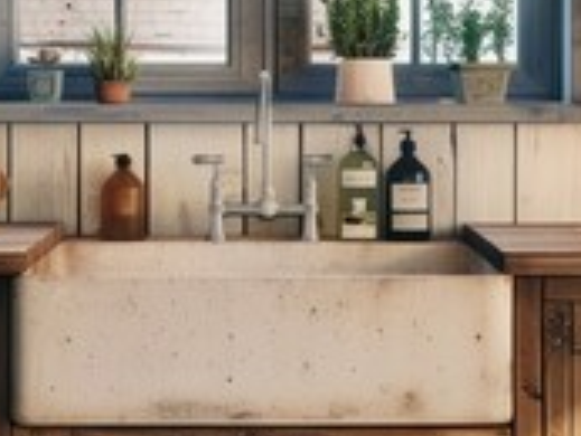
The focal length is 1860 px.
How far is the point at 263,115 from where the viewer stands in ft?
11.3

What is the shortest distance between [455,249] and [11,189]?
0.84m

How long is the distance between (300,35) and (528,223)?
0.57m

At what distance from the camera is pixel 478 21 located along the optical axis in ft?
11.6

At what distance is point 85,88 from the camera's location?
364 centimetres

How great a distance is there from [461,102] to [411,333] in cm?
81

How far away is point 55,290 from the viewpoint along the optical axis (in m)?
2.84

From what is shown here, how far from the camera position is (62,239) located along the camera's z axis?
344cm

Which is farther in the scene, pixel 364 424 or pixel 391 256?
pixel 391 256

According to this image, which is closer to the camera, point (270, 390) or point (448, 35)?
point (270, 390)

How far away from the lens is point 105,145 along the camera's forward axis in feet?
11.6

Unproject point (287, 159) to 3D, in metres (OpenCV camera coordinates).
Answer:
(-0.01, -0.11, 3.54)

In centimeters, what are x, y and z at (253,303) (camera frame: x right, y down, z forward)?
(-6, 13, 285)

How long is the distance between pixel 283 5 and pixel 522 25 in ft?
1.55

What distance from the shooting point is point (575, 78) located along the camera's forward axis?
11.5ft

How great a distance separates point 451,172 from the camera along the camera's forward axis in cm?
354

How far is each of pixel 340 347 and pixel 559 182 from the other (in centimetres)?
85

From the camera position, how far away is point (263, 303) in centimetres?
285

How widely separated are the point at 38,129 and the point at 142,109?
207 millimetres

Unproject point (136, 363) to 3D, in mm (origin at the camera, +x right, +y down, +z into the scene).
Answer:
(-236, 223, 2849)
